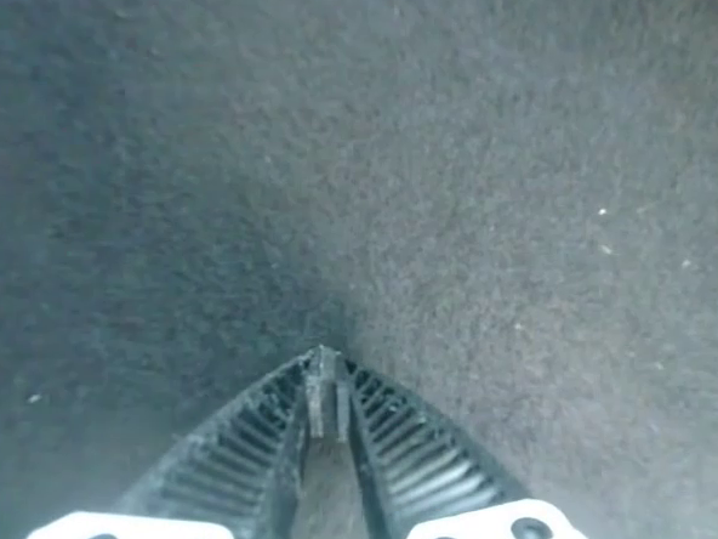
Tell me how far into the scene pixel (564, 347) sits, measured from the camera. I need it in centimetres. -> 14.1 centimetres.
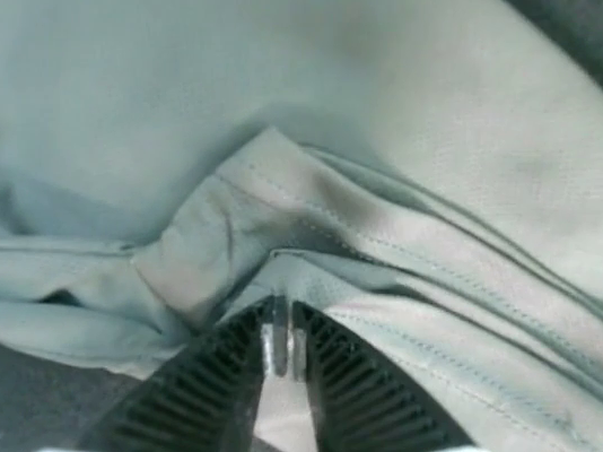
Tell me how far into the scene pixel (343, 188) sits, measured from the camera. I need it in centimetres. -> 13.2 centimetres.
